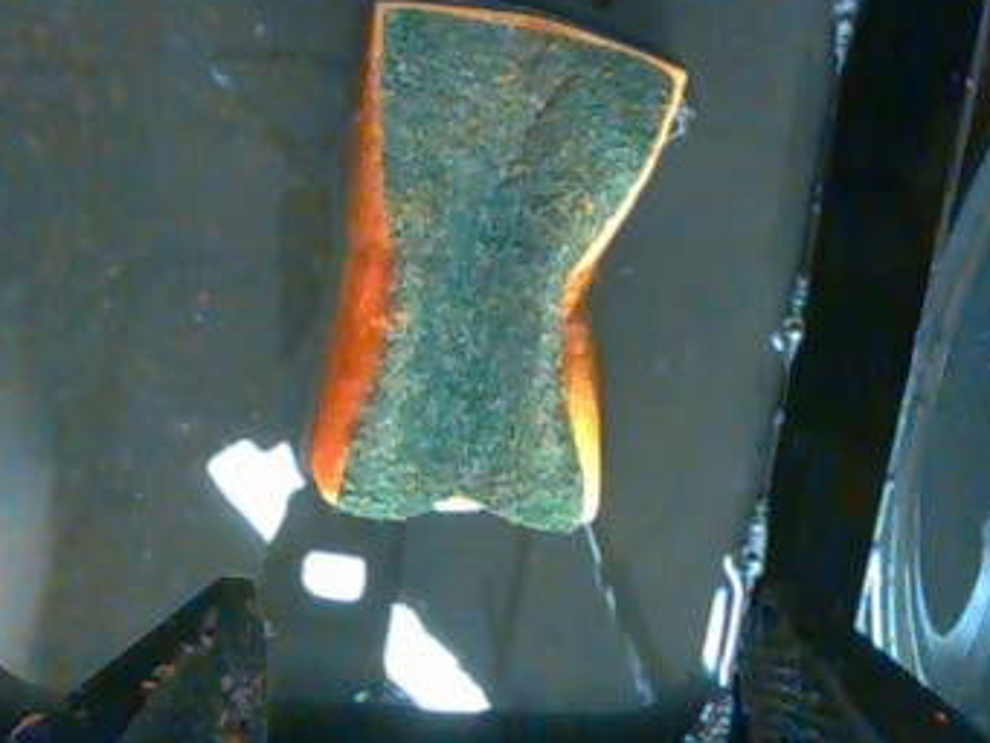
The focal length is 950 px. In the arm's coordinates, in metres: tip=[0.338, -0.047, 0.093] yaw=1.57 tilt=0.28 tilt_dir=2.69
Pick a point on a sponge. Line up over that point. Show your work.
Sponge: at (515, 111)
Where the gripper would land: (449, 409)
Error right in the picture ≈ 0.011 m
Error up in the picture ≈ 0.051 m
Picture right, in the arm's axes = (cos(yaw), sin(yaw)) = (cos(1.57), sin(1.57)) = (0.001, 1.000)
Picture up, in the arm's axes = (-sin(yaw), cos(yaw)) = (-1.000, 0.001)
Move = error right × picture right + error up × picture up = 0.011 × (0.001, 1.000) + 0.051 × (-1.000, 0.001) = (-0.051, 0.011) m
Goal = tip + move = (0.338, -0.047) + (-0.051, 0.011) = (0.287, -0.036) m
Length of the move = √((-0.051)² + 0.011²) = 0.052 m
Already lined up (within 0.02 m)? 0.052 ≥ 0.02, so no
